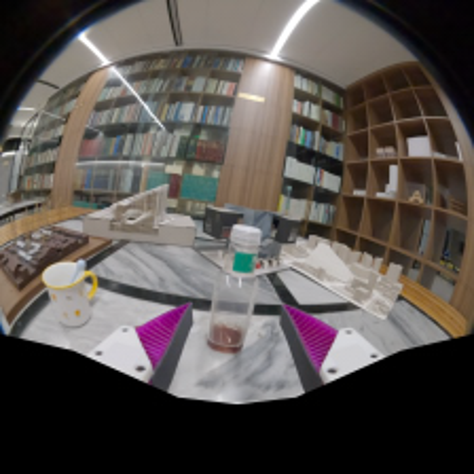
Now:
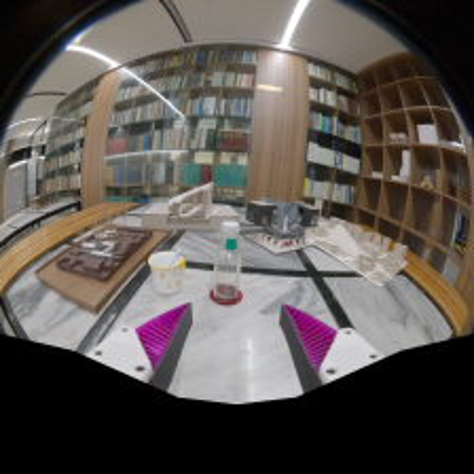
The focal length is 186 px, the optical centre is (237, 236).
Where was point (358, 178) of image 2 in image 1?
[338, 197]
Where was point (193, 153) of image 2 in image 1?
[163, 161]
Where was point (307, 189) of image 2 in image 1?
[282, 207]
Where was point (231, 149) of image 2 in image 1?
[203, 159]
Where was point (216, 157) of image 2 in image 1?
[187, 168]
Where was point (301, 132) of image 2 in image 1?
[280, 145]
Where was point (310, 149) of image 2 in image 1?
[288, 163]
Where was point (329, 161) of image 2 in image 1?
[307, 178]
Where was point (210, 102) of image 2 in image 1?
[187, 108]
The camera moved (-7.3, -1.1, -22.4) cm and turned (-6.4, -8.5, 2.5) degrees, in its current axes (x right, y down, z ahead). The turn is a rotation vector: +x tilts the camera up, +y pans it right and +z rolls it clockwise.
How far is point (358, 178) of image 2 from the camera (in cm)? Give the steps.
In image 1: (338, 197)
Lens distortion: too large to triangulate
Estimated depth ≈ 228.8 cm
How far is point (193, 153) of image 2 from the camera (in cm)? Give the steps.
In image 1: (163, 161)
Lens distortion: too large to triangulate
Estimated depth ≈ 224.4 cm
